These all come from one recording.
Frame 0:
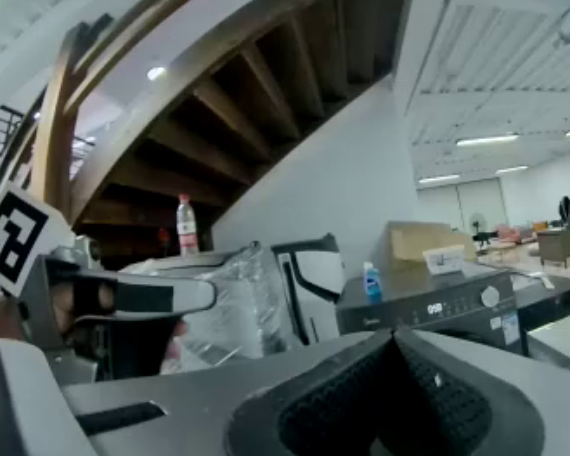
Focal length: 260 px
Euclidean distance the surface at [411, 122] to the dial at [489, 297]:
3.5 m
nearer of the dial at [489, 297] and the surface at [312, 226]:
the dial at [489, 297]
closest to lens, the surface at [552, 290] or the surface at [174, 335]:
the surface at [174, 335]
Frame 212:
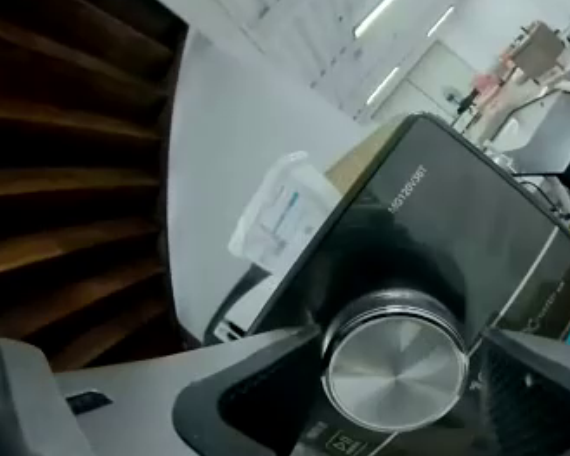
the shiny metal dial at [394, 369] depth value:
0.1 m
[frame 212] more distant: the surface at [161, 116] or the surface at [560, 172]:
the surface at [161, 116]
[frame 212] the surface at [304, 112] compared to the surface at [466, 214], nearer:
the surface at [466, 214]
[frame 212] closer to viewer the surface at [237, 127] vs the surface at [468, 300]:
the surface at [468, 300]
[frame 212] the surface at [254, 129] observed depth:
1.7 m
